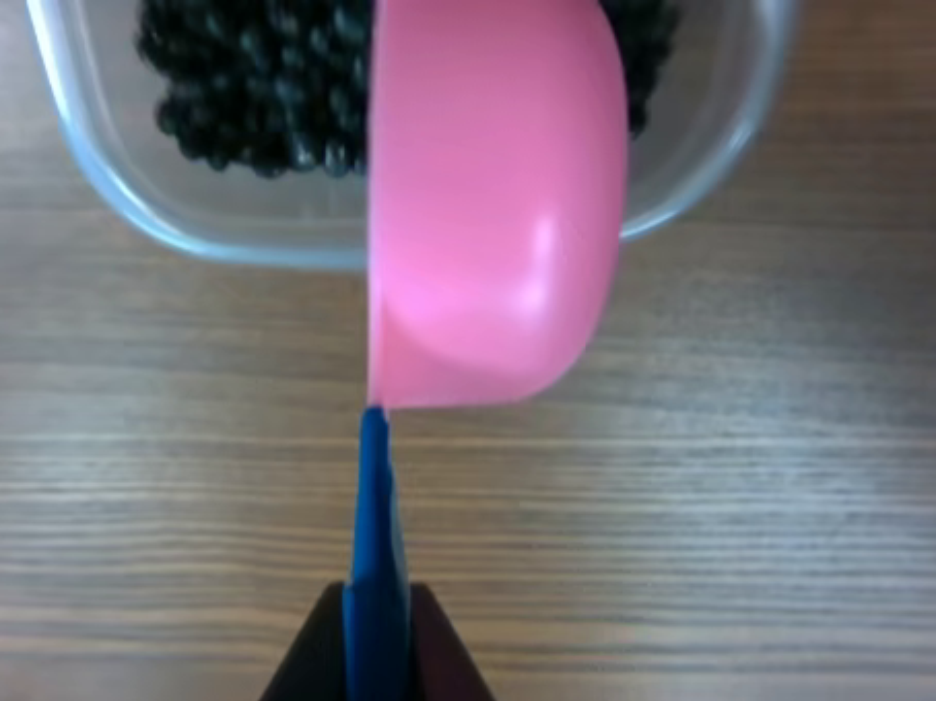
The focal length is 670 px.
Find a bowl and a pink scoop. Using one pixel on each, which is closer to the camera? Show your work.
Bowl: at (234, 217), depth ≈ 17.0 cm
Pink scoop: at (499, 83), depth ≈ 9.5 cm
Comparison: 9.5 < 17.0
Answer: pink scoop
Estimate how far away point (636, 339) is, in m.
0.25
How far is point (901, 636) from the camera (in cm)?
31.0
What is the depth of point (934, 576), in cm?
29.2
